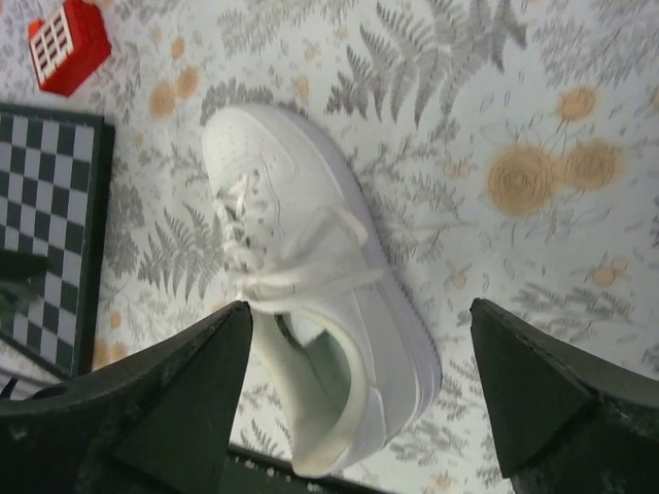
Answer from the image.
[request] At what distance from the camera does pixel (560, 220) appear? In cm, please.
[reply] 26.8 centimetres
[request] Distance of pixel (530, 346) relative to pixel (587, 312)? In cm, please.
[reply] 20.2 centimetres
[request] Pixel (530, 346) closer than pixel (381, 154)? Write 1 for yes and 0 for no.
[reply] 1
